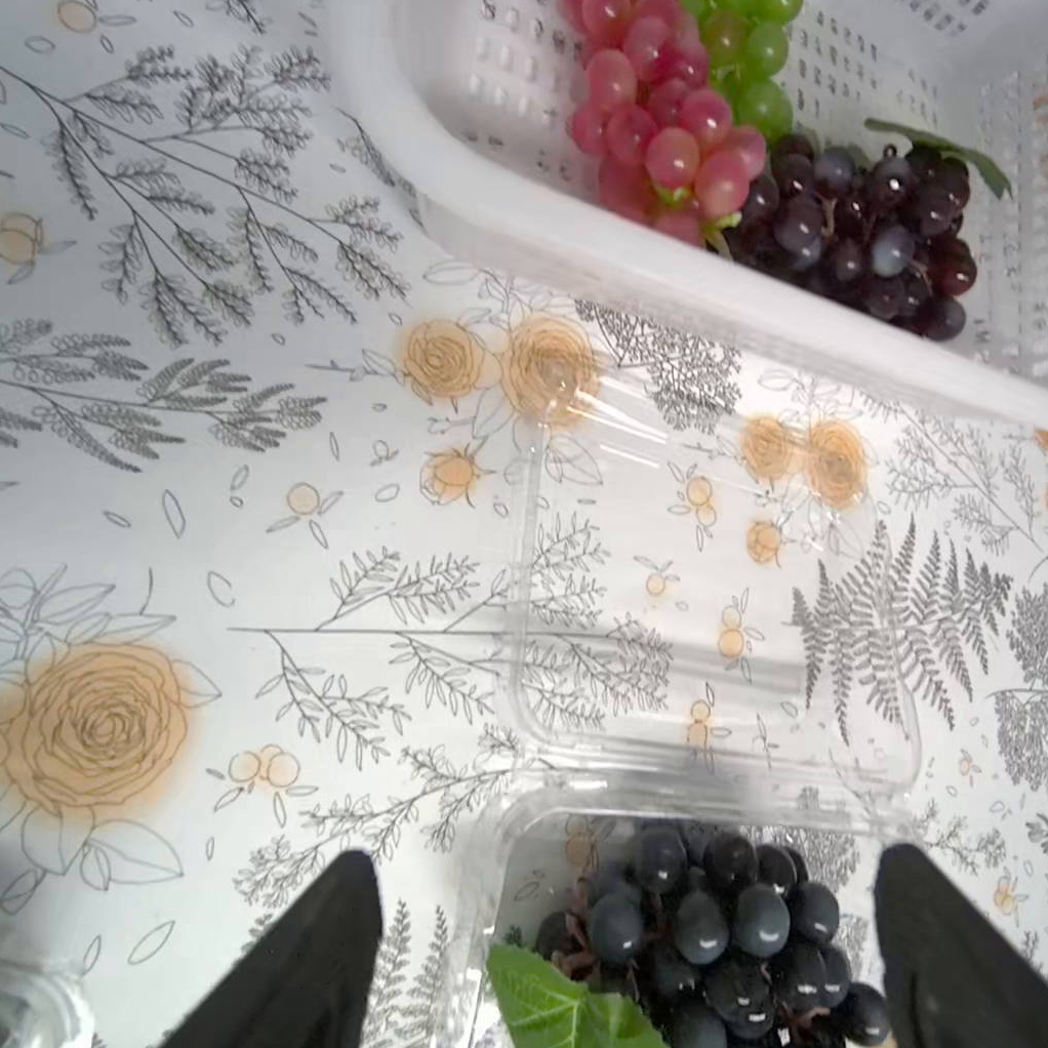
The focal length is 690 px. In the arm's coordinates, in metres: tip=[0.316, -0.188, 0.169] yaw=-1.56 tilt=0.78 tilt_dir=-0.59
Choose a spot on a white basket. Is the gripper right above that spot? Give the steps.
White basket: at (994, 21)
Spot straight below the gripper: (391, 718)
Offset right in the picture ~ 0.285 m
Offset up in the picture ~ 0.318 m
Picture right, in the arm's axes = (cos(yaw), sin(yaw)) = (cos(-1.56), sin(-1.56)) = (0.011, -1.000)
Picture up, in the arm's axes = (-sin(yaw), cos(yaw)) = (1.000, 0.011)
Move = offset right * picture right + offset up * picture up = 0.285 * (0.011, -1.000) + 0.318 * (1.000, 0.011) = (0.321, -0.282) m
Target = tip + move = (0.316, -0.188) + (0.321, -0.282) = (0.637, -0.470) m
Length of the move = sqrt(0.321**2 + (-0.282)**2) = 0.427 m
Lined up (within 0.02 m)? 0.427 >= 0.02, so no
